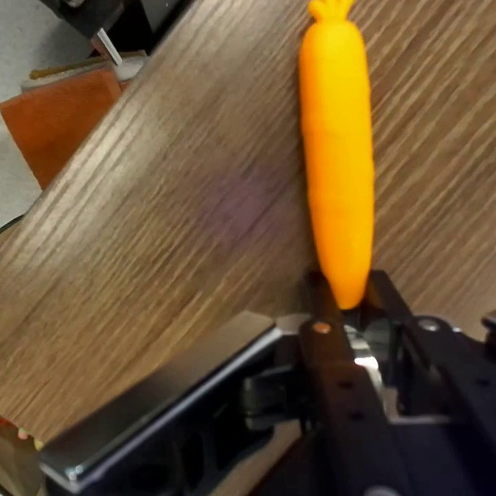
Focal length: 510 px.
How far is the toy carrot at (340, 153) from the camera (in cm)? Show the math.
Actual size ≈ 2.1 cm
Edges: (304, 156), (372, 152)
Size in the image = √((372 − 304)² + (156 − 152)²) = 68 px
Depth = focal length × actual size / size in the image = 510 × 2.1 / 68 = 15.8 cm
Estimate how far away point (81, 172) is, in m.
0.159
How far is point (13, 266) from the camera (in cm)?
16.2
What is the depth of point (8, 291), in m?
0.163
